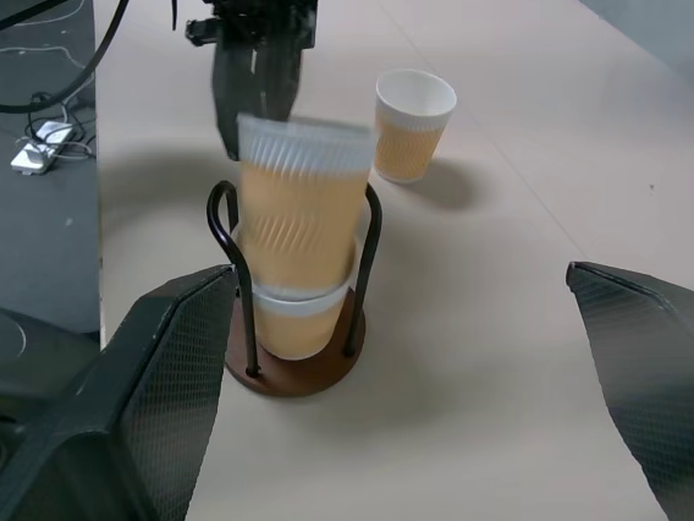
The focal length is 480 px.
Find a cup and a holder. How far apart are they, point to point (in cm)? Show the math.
Cup: at (401, 118), depth ≈ 40.5 cm
Holder: at (270, 376), depth ≈ 31.1 cm
Offset in the image plane ≈ 21.1 cm
Depth offset = 40.5 - 31.1 = 9.4 cm
Distance = √(offset in the image plane² + depth offset²) = √(21.1² + 9.4²) = 23.1 cm
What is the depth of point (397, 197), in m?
0.456
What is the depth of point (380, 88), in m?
0.427
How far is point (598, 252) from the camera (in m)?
0.448
